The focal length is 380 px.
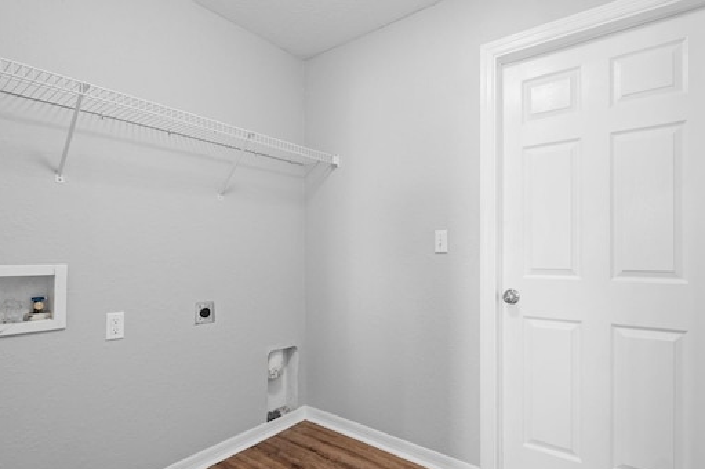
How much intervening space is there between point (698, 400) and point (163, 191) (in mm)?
2424

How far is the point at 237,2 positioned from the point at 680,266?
2382 mm

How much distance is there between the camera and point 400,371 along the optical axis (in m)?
2.13

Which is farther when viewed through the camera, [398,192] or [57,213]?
[398,192]

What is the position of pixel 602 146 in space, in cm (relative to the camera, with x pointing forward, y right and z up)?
(156, 105, 37)

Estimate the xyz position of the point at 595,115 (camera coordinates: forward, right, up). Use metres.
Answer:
(1.58, 1.04, 0.51)

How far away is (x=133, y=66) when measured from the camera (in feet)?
6.03

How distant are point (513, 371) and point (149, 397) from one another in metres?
1.74

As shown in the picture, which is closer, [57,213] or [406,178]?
[57,213]

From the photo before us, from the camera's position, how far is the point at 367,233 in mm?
2285

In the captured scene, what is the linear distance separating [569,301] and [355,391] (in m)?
1.34

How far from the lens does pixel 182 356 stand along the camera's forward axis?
1966 mm

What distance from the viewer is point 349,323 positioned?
2.36 metres

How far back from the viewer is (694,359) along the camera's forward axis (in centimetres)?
135

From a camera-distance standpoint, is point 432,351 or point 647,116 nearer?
point 647,116

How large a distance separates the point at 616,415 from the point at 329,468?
1.37m

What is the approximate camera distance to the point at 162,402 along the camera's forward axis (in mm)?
1887

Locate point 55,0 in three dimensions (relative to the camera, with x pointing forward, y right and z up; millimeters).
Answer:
(1612, -1202, 950)

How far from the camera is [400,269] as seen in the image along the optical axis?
7.01 feet

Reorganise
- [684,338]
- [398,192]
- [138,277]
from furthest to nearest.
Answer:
[398,192], [138,277], [684,338]

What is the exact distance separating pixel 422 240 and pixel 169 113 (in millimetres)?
1436

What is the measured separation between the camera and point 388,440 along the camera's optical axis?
7.04ft

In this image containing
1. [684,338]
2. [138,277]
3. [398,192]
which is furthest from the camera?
[398,192]
